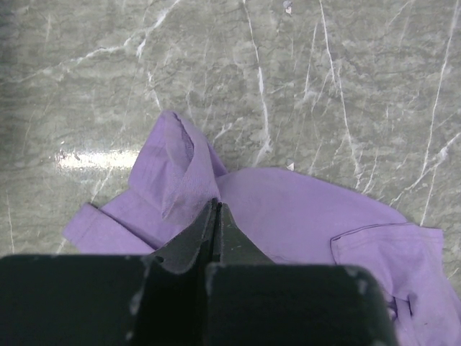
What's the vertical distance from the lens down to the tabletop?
~33.0 cm.
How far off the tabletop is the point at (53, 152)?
~0.0 cm.
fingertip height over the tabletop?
~18.3 cm.
